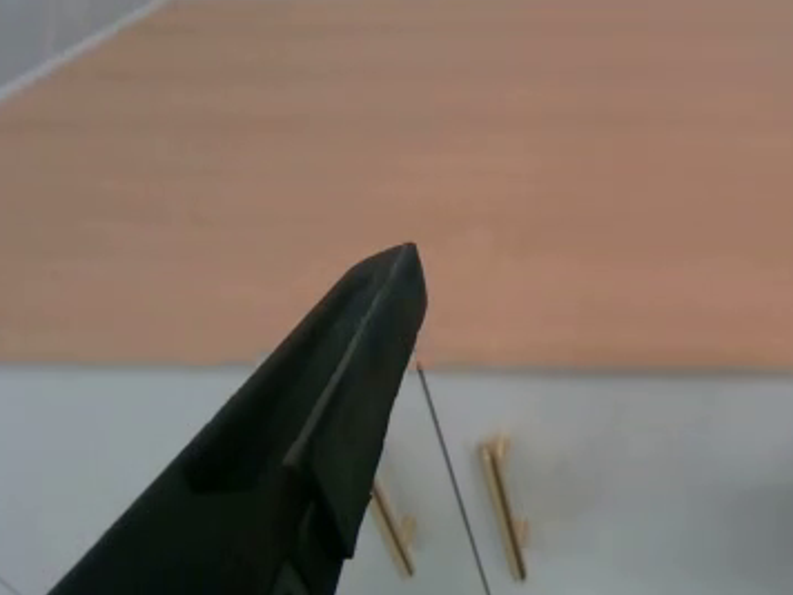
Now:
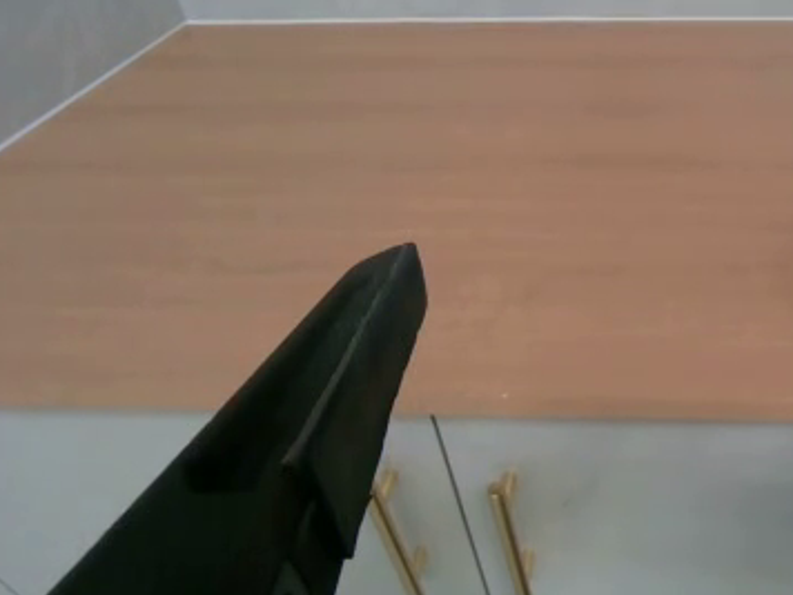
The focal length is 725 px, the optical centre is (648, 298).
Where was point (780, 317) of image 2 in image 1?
[785, 268]
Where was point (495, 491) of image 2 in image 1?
[487, 453]
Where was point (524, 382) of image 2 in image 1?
[516, 332]
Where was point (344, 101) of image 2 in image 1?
[333, 66]
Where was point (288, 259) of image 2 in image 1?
[271, 215]
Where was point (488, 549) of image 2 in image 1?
[480, 518]
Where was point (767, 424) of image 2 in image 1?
[772, 374]
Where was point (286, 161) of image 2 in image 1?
[272, 122]
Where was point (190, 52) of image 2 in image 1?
[177, 21]
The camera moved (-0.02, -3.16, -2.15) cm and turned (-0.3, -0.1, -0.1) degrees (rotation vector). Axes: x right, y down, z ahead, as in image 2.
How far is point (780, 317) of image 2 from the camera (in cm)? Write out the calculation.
In image 1: (785, 268)
Lens distortion: small
With the camera's turn undone = (785, 268) rotated by (0.3, 0.1, 0.1) degrees = (786, 264)
Shift in y = 264 - 317 = -53 px
Pixels from centre = 264 - 298 = -34 px
Depth = (focal length * move down - pixels from centre * move ahead) / shift = (725 * (-3.16) - (-34) * (-2.15)) / (-53) = (-2291 - 73.1) / (-53) = -2364.1 / (-53) = 44.6 cm
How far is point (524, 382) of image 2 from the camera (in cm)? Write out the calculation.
In image 1: (516, 332)
Lens distortion: small
With the camera's turn undone = (516, 332) rotated by (0.3, 0.1, 0.1) degrees = (517, 328)
Shift in y = 328 - 382 = -54 px
Pixels from centre = 328 - 298 = 30 px
Depth = (focal length * move down - pixels from centre * move ahead) / shift = (725 * (-3.16) - 30 * (-2.15)) / (-54) = (-2291 - (-64.5)) / (-54) = -2226.5 / (-54) = 41.2 cm
